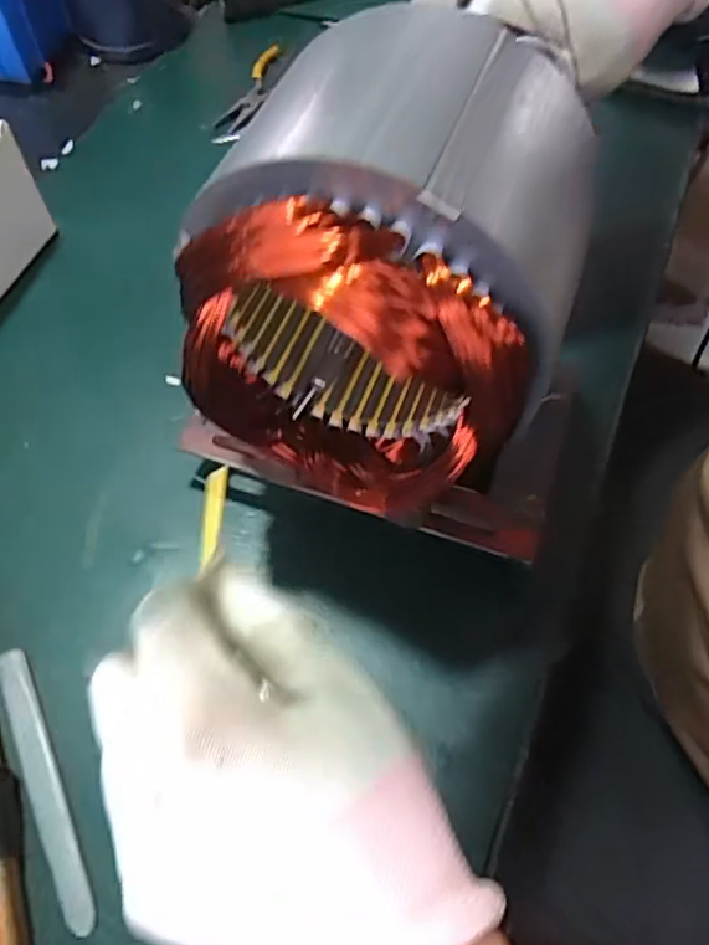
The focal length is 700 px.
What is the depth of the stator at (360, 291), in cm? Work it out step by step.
Endpoints: (389, 3), (389, 518)
Actual size: about 20.9 cm
Size in pixels = 518 - 3 = 515 px
Distance from the camera = focal length * actual size / size in pixels = 700 * 20.9 / 515 = 28.4 cm
